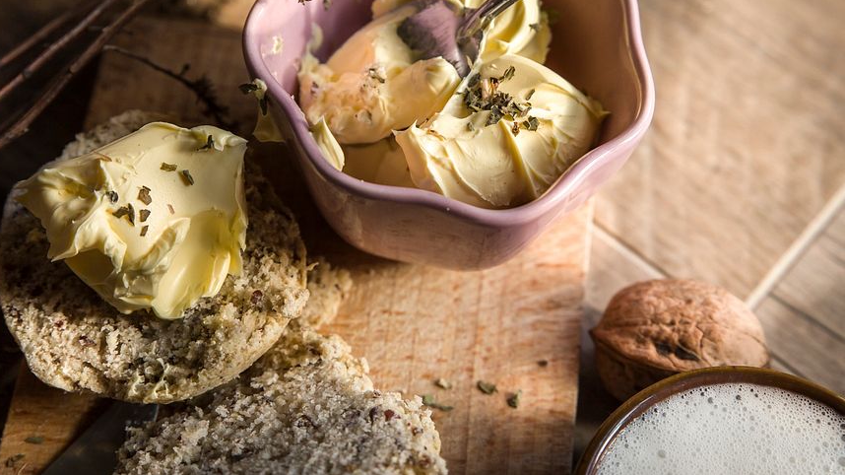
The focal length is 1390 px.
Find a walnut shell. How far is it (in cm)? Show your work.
Position in the image: (673, 333)
Edges: (596, 345), (757, 321)
Span in the image = √((757 - 596)² + (345 - 321)²) = 163 px
True span ≈ 4.2 cm
Depth = focal length × true span / span in the image = 1390 × 4.2 / 163 = 35.8 cm
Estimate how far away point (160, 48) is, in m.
0.393
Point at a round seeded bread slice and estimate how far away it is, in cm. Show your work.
Position in the image: (291, 425)
Edges: (128, 437), (429, 413)
Span in the image = √((429 - 128)² + (437 - 413)²) = 302 px
True span ≈ 7.1 cm
Depth = focal length × true span / span in the image = 1390 × 7.1 / 302 = 32.7 cm
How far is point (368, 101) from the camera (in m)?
0.334
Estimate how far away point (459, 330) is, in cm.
35.8
